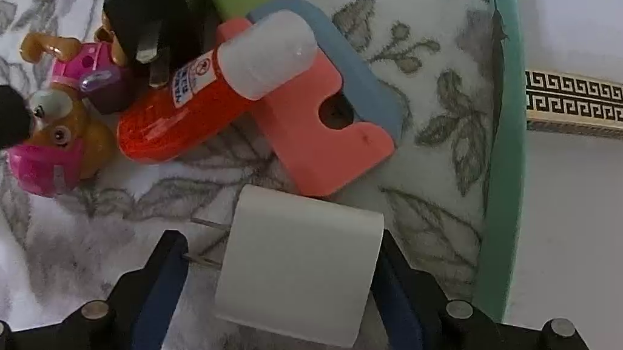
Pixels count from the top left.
Input: Tell me if the white charger block at 301,261 would slide into a 2.1 cm opening without touching the sides. (yes/no)
Output: no
